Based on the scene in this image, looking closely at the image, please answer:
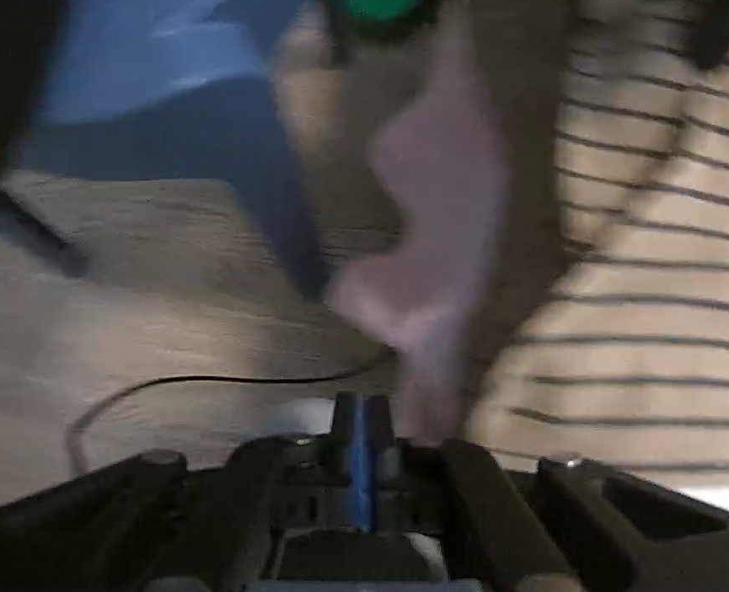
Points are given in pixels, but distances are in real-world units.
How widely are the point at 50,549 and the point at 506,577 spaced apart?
48mm

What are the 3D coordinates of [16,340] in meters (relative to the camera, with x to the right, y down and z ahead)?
(-0.394, 0.056, 0.635)

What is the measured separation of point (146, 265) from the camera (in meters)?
0.654

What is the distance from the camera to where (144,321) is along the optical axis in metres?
0.649

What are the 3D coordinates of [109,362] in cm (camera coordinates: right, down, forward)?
(-27.6, 7.5, 64.2)

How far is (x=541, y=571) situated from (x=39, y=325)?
2.278 feet

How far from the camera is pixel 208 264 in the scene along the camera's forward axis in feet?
2.161

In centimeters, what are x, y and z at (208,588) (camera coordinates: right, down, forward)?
(-1.5, 2.9, 5.6)

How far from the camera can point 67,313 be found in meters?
0.643

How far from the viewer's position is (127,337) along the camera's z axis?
2.119 feet

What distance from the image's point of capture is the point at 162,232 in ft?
2.161

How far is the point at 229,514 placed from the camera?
71mm

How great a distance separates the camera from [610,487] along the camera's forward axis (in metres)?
0.080

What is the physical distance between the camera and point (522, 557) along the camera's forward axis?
0.063 m
